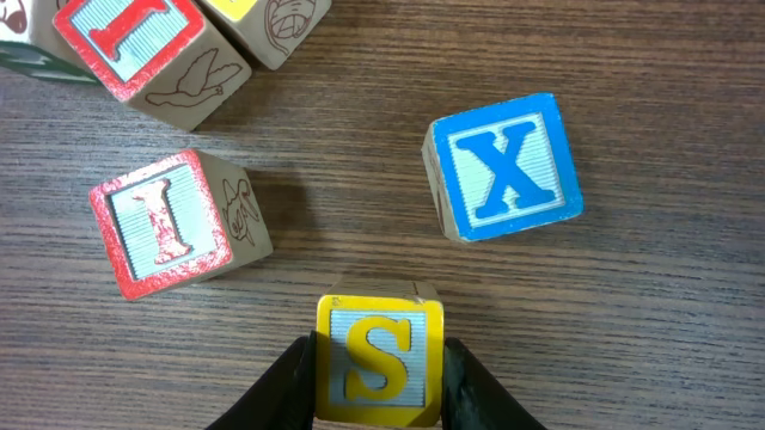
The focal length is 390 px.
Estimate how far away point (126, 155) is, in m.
0.13
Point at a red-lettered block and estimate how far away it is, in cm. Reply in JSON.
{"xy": [152, 48], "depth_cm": 9.4}
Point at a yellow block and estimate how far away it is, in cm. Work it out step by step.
Position in the image: (378, 314)
Edge pixels: (316, 351), (442, 353)
Size in pixels = sqrt((442 - 316)^2 + (353 - 351)^2) = 126 px
Real size: about 2.8 cm
Distance = focal length * real size / size in pixels = 390 * 2.8 / 126 = 8.7 cm
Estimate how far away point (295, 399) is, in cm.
7.2
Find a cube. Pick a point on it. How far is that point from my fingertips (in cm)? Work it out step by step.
Where the fingertips would meet: at (377, 356), depth: about 9.5 cm
Cube: at (182, 226), depth: about 9.5 cm
Ahead = object depth - fingertip depth = 9.5 - 9.5 = 0.0 cm
Right of the fingertips: about -4.8 cm
Down from the fingertips: about -3.2 cm
Straight-line distance = sqrt(ahead^2 + right^2 + down^2) = sqrt(0.0^2 + (-4.8)^2 + (-3.2)^2) = 5.8 cm
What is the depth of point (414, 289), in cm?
10.2
